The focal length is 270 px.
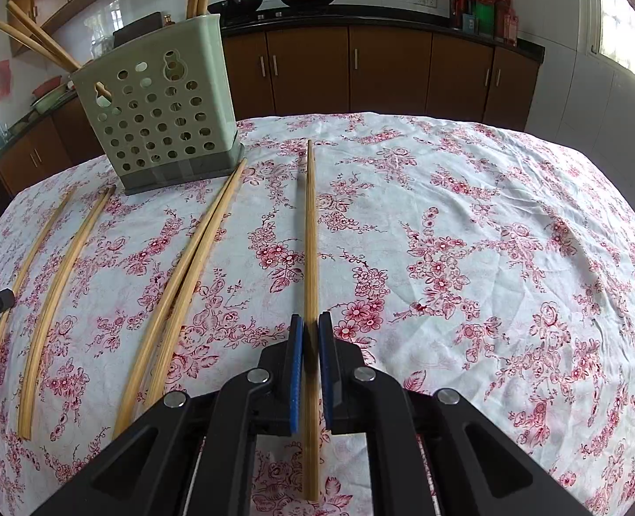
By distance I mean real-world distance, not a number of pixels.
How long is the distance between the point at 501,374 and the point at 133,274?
0.230 metres

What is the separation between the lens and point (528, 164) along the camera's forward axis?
24.0 centimetres

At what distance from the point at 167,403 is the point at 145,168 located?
223 millimetres

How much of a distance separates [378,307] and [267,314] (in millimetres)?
57

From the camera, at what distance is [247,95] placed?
113.6 centimetres

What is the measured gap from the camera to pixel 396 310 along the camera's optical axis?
13.5 centimetres

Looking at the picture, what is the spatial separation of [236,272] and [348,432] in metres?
0.112

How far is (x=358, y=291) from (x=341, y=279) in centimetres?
1.2

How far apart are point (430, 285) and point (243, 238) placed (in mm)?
119

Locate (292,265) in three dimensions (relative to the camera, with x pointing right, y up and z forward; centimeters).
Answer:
(-1.4, -0.5, 15.6)

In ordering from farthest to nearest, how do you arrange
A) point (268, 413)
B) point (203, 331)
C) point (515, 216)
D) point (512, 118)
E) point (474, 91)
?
point (512, 118), point (474, 91), point (515, 216), point (203, 331), point (268, 413)

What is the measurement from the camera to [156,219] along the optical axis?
0.625ft

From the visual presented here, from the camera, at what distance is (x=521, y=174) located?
0.725 ft

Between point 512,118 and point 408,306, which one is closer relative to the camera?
point 408,306

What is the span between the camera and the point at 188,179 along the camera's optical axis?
0.728 feet

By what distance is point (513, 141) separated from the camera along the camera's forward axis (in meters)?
0.279

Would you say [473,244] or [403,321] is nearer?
[403,321]

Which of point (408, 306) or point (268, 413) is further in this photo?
point (408, 306)

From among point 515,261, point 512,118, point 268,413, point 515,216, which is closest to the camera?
point 268,413

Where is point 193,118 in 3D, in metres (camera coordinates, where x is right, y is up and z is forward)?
(-0.098, 0.111, 0.179)

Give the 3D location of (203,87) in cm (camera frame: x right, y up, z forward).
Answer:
(-8.4, 12.7, 15.9)

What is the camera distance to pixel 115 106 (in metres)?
0.149

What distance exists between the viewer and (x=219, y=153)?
21.0 cm
